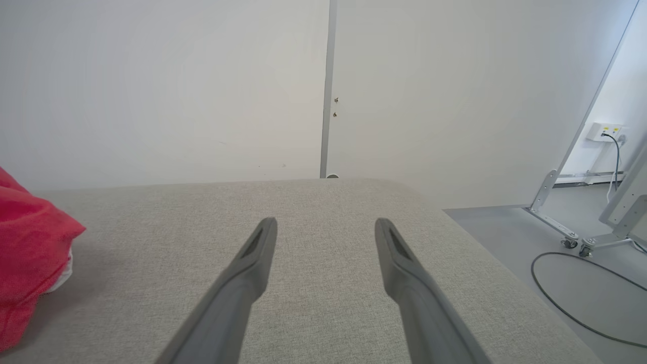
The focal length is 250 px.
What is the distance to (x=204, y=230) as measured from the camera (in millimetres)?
311

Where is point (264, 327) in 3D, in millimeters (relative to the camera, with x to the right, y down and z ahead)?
(-48, 121, 209)

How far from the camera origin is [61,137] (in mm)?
514

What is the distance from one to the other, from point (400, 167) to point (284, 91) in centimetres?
43.7

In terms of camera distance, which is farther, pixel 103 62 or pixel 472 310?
pixel 103 62

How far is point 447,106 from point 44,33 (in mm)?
939

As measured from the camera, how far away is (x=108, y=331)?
19.5 centimetres

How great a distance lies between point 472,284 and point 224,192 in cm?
36.2

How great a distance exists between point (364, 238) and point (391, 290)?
244mm

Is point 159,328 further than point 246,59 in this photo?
No

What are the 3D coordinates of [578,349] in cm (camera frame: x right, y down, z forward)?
(22.4, 14.6, 20.7)

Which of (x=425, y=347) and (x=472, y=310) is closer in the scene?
(x=425, y=347)

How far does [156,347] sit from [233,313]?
0.181 metres

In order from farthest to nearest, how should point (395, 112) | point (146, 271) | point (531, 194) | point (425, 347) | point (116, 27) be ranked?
point (531, 194), point (395, 112), point (116, 27), point (146, 271), point (425, 347)

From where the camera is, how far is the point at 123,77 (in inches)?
19.51

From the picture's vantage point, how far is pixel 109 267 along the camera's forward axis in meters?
0.249

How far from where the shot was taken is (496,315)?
234 millimetres

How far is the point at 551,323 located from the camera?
23.1cm

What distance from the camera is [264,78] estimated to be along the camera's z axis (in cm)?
56.2

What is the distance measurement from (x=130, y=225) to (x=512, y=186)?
1.172m

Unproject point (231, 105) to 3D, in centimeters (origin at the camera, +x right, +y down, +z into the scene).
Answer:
(-20.5, -17.4, 57.0)

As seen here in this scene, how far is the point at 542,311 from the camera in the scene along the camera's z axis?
24.6cm

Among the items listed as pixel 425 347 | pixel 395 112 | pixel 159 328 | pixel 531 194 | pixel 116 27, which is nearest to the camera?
pixel 425 347
